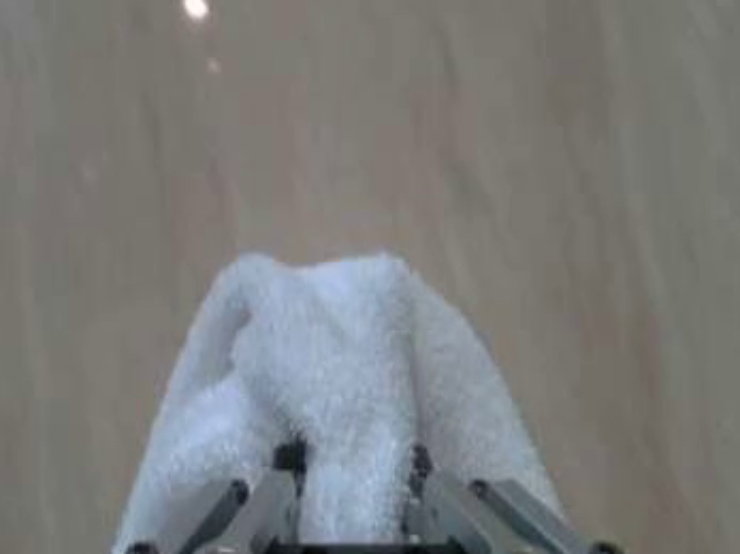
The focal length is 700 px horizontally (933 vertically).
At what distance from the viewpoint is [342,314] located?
216mm

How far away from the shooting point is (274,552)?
15.4 centimetres

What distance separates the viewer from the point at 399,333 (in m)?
0.214

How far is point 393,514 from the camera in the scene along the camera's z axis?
0.185 metres

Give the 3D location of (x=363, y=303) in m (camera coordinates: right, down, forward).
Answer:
(-0.002, 0.006, 0.216)

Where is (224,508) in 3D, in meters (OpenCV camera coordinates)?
(-0.034, 0.040, 0.161)

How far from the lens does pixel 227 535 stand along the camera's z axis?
0.146m

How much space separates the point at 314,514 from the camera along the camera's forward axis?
0.607 ft

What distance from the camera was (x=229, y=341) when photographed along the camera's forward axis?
0.223 metres

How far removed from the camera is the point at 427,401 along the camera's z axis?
21.7 centimetres

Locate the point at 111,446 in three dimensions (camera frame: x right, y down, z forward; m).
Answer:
(-0.095, 0.046, 0.250)

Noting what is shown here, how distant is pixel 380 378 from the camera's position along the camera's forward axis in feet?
0.663
